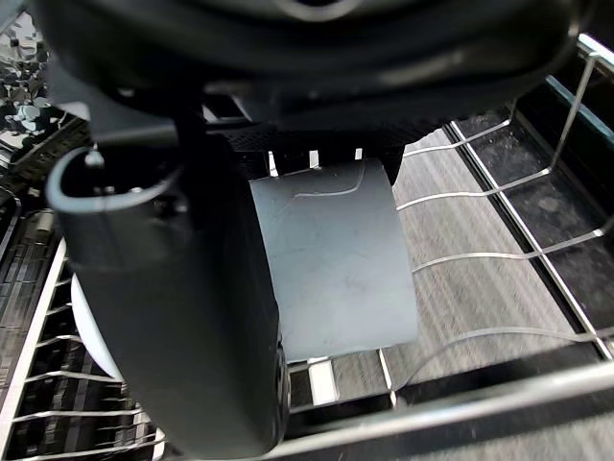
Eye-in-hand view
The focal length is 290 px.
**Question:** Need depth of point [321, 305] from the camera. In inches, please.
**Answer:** 3.8 in

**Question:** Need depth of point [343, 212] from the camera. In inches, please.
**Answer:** 3.9 in

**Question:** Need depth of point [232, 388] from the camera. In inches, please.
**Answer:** 2.6 in

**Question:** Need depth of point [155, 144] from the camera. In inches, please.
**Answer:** 1.9 in

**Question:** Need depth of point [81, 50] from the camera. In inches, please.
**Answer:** 1.7 in

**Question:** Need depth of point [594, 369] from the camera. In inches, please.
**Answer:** 3.9 in

